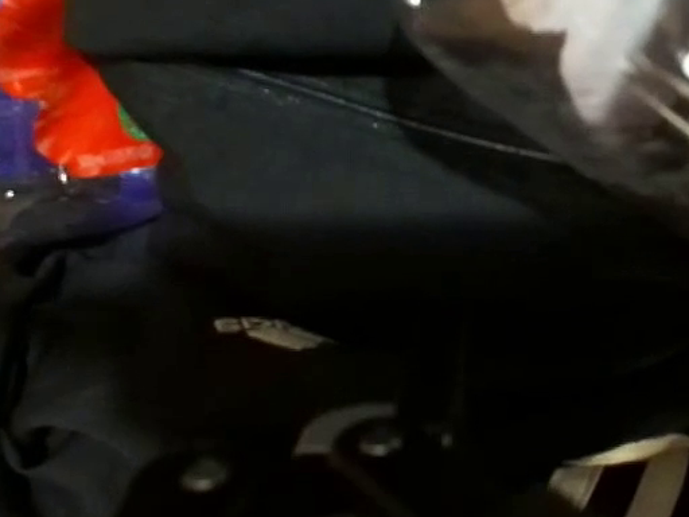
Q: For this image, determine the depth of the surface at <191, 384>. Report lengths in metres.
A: 0.219 metres from the camera.
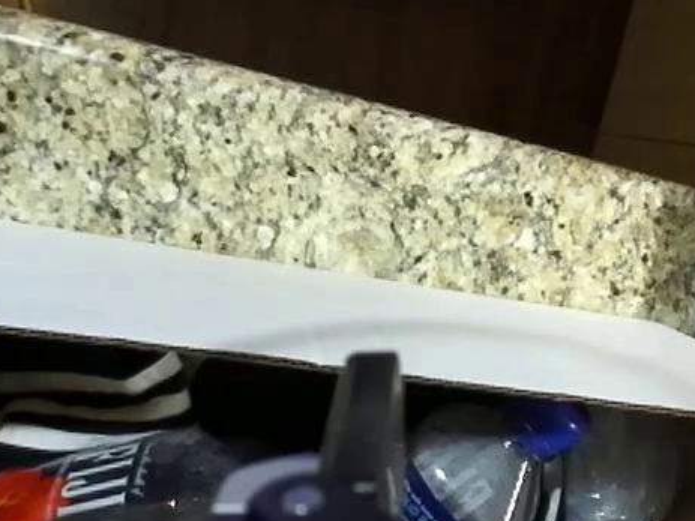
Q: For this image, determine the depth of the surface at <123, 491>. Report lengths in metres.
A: 0.467 metres from the camera.
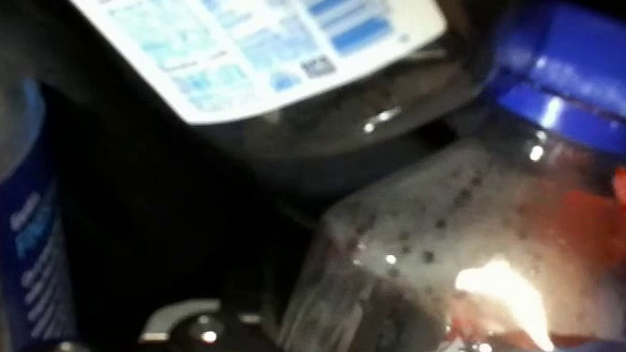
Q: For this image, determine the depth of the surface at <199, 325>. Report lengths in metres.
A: 0.115 metres from the camera.
